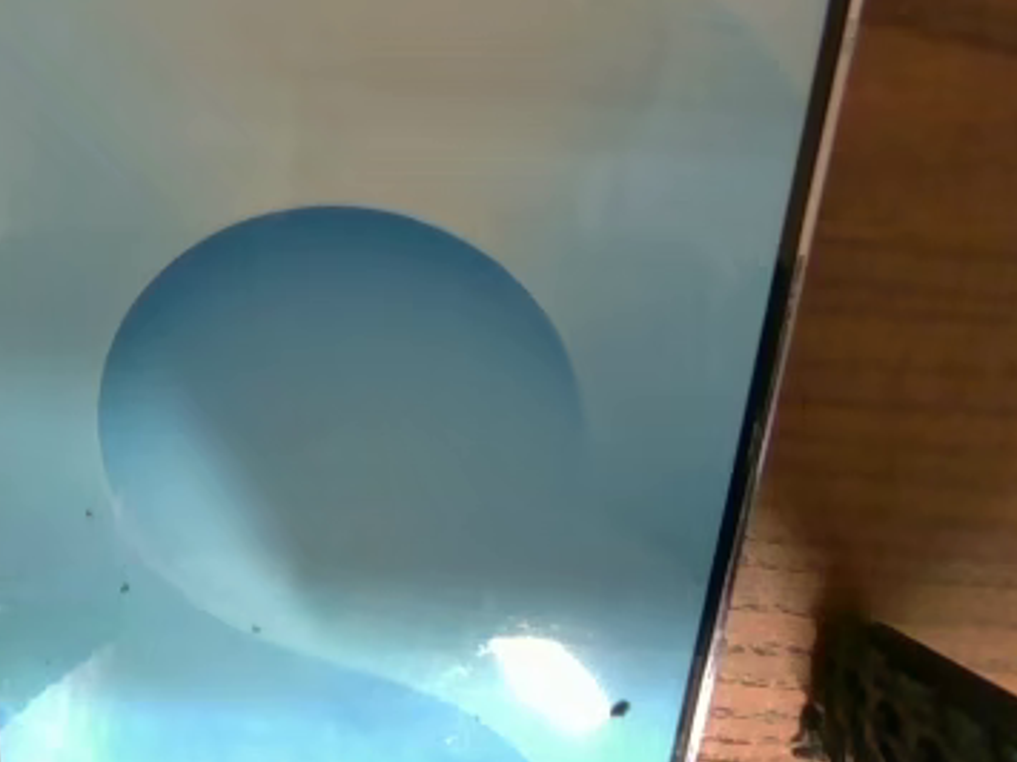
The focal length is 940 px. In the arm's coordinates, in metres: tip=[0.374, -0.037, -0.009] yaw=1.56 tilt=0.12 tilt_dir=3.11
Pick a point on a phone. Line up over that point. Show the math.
Phone: at (362, 101)
Spot straight below the gripper: (365, 677)
Offset right in the image ~ -0.001 m
Offset up in the image ~ 0.058 m
Image right, in the arm's axes = (cos(yaw), sin(yaw)) = (cos(1.56), sin(1.56)) = (0.011, 1.000)
Image up, in the arm's axes = (-sin(yaw), cos(yaw)) = (-1.000, 0.011)
Move = offset right * image right + offset up * image up = -0.001 * (0.011, 1.000) + 0.058 * (-1.000, 0.011) = (-0.058, 0.000) m
Target = tip + move = (0.374, -0.037) + (-0.058, 0.000) = (0.316, -0.037) m
Distance to move = sqrt((-0.058)**2 + 0.000**2) = 0.058 m
Already lined up (within 0.02 m)? 0.058 >= 0.02, so no
